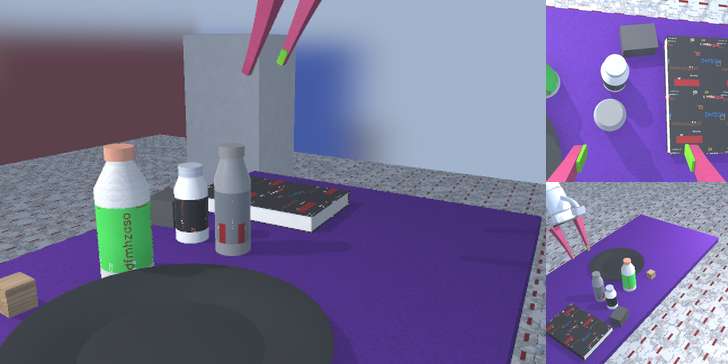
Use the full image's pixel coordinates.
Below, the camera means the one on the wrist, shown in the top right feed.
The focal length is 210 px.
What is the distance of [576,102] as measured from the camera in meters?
0.360

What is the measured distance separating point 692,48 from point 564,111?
25.3cm

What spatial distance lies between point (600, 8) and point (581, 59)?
3.752 ft

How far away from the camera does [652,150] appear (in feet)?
1.181

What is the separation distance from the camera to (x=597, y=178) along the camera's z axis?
34.2 cm

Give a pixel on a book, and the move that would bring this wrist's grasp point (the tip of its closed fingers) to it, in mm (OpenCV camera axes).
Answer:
(705,95), offset (122, -33, 218)

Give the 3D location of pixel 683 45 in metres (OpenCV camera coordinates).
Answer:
(0.085, -0.084, 0.376)

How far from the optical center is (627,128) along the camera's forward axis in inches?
14.24

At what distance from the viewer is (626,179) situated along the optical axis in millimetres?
347

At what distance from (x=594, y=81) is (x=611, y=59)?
103 millimetres

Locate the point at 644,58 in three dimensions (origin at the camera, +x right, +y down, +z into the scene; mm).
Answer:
(13, -61, 387)

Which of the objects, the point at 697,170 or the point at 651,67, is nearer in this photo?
the point at 697,170

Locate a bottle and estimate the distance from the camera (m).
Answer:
(609, 115), 0.233 m

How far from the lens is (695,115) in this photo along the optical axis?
0.355 meters

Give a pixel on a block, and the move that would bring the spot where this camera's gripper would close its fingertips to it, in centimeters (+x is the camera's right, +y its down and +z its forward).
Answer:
[638,40], offset (0.3, -12.8, 20.7)

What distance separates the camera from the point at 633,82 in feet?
1.237

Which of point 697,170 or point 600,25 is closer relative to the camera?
point 697,170

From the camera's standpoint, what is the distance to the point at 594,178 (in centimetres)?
34.2

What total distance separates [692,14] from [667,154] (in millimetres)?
1329
